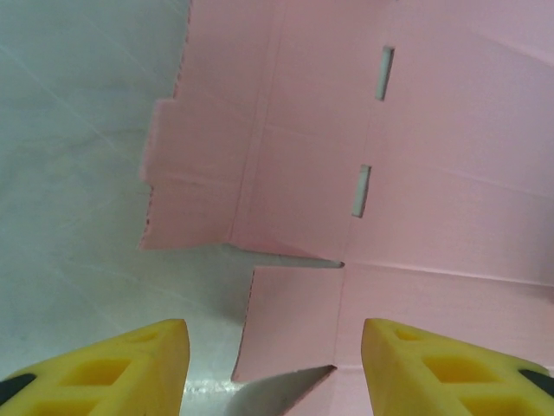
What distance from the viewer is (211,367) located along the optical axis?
11.8 cm

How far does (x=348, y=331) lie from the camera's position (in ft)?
0.44

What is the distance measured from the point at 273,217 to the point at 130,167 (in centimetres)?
4.9

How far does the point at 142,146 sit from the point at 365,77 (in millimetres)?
84

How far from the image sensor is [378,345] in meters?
0.08

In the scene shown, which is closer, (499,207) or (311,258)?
(311,258)

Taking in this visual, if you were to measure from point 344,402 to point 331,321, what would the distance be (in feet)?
0.12

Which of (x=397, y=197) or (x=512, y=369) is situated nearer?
(x=512, y=369)

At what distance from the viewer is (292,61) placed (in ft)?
0.38

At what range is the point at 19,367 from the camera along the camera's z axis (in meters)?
0.10

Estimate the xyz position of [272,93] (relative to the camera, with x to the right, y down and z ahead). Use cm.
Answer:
(0.0, -4.0, 11.6)

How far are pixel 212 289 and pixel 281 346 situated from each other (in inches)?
1.38

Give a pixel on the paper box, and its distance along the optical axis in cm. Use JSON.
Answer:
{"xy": [415, 173], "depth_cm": 13.8}

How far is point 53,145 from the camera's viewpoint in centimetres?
9.7

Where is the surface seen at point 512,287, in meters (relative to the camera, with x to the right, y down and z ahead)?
(0.116, 0.038, 0.162)

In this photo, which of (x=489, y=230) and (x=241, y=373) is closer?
(x=241, y=373)

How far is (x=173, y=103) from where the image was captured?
10.6 centimetres

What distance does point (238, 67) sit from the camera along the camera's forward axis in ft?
0.36
